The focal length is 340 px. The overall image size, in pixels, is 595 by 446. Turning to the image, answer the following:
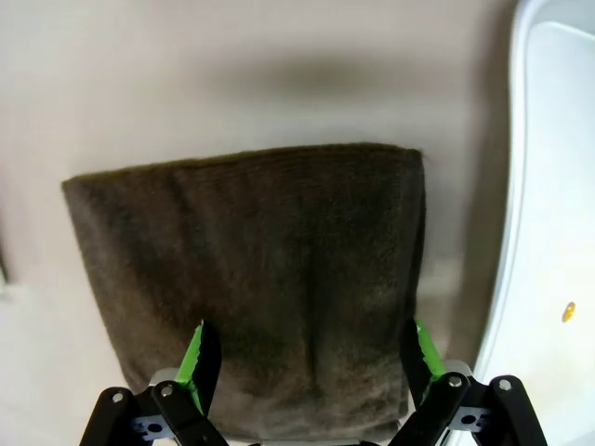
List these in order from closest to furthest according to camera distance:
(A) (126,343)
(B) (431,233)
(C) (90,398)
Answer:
(B) (431,233) → (A) (126,343) → (C) (90,398)

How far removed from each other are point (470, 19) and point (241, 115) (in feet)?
0.34

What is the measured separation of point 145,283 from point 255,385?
72mm

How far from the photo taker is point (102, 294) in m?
0.15

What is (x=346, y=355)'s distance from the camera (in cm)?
14.5

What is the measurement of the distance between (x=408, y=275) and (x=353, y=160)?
0.176 ft

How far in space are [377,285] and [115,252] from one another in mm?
118

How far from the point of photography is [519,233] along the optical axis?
0.13 m

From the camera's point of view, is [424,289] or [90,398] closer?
[424,289]

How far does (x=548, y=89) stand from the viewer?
111mm

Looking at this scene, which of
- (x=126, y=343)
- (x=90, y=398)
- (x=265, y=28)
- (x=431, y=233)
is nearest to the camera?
(x=265, y=28)

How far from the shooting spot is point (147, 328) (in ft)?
0.50

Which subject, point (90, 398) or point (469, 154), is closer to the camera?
point (469, 154)

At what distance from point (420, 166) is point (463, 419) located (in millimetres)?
93

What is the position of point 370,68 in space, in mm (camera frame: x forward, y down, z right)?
(119, -62, 28)

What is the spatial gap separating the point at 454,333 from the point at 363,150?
10.3 cm

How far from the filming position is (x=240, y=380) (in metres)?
0.15

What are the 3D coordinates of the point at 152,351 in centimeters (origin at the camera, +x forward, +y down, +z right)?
(15.7, 6.3, -7.5)

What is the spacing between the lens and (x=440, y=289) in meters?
0.15

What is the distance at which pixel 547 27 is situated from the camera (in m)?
0.10

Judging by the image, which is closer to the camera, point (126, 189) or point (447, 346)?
point (126, 189)

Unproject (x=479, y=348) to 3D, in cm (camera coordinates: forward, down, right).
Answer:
(15.6, 6.4, 9.7)

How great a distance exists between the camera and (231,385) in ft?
0.51
